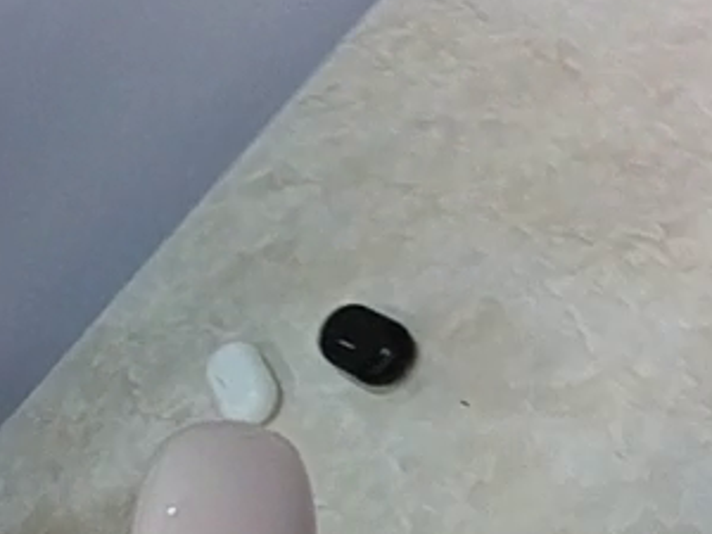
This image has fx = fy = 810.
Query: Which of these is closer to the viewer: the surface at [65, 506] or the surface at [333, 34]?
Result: the surface at [65, 506]
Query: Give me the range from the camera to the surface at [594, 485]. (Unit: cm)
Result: 35.4 centimetres
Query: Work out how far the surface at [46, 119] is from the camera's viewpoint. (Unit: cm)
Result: 64.0 centimetres
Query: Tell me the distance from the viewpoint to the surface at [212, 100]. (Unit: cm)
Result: 71.8 centimetres
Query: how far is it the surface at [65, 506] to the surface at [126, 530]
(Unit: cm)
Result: 7.7 centimetres
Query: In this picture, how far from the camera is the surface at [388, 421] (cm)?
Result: 44.1 centimetres
